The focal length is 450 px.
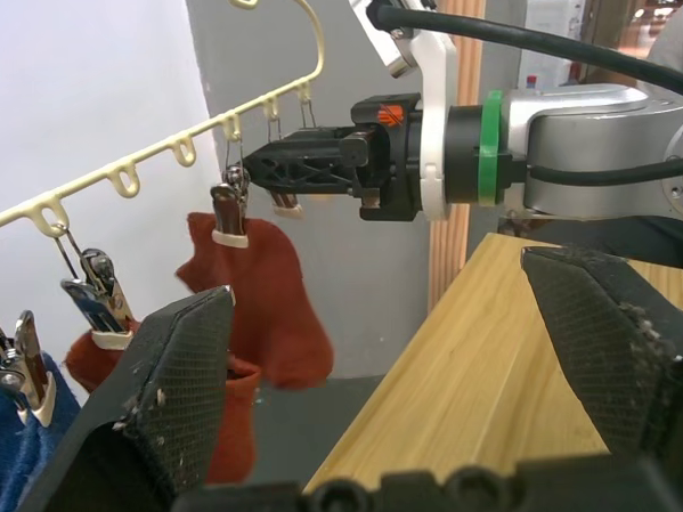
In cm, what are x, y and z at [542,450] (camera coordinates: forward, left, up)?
(35.4, -15.9, -15.5)

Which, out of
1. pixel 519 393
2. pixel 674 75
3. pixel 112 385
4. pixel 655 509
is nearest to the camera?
pixel 655 509

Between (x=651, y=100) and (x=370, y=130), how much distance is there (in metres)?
0.124

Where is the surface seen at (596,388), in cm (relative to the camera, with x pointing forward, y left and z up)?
(7.9, -4.5, -2.3)

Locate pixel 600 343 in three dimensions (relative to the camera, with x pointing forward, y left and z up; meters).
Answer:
(0.076, -0.044, -0.015)

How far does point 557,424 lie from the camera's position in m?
0.376

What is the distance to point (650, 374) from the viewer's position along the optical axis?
0.211 feet

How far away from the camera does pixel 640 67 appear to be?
17.0 centimetres

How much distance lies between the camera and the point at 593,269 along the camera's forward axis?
83 mm

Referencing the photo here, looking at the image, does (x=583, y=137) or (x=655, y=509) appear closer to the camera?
(x=655, y=509)

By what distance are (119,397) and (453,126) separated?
0.626 feet

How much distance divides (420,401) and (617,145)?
0.914 ft

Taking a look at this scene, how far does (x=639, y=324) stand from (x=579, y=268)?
0.019 metres

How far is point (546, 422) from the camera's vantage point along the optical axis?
1.239 ft

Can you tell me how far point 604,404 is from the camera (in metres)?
0.077

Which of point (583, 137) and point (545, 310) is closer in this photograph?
point (545, 310)

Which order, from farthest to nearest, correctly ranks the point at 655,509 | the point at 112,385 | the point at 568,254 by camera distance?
the point at 568,254
the point at 112,385
the point at 655,509

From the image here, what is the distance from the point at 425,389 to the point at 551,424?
0.108 meters

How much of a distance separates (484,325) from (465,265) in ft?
0.435

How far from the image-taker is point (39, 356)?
0.184 m

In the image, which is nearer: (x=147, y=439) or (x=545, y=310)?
(x=147, y=439)

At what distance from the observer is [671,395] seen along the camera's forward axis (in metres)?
0.062

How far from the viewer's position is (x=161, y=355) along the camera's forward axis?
0.072m
